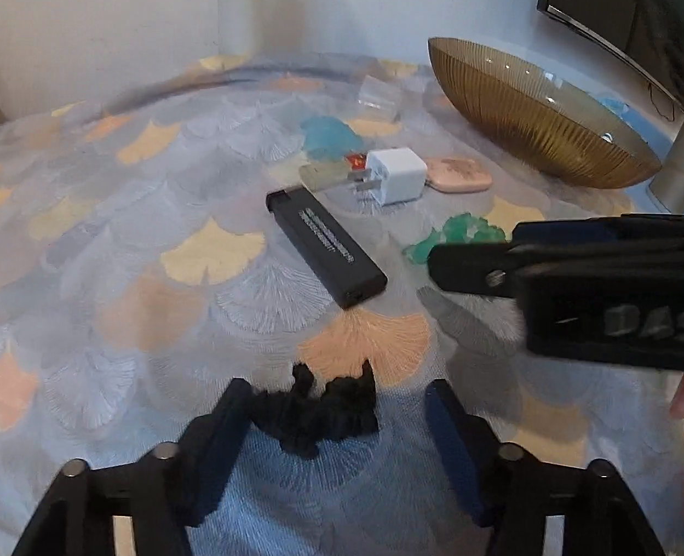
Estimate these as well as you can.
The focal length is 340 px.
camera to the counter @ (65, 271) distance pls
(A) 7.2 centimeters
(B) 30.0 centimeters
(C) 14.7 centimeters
C
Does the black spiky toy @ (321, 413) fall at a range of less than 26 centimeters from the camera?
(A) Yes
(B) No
A
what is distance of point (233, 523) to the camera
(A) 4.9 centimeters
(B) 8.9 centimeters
B
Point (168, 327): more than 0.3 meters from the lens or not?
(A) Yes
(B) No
B
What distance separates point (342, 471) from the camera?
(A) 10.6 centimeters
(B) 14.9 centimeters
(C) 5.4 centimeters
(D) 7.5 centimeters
A
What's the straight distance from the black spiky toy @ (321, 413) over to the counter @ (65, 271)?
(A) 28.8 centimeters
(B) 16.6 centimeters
B
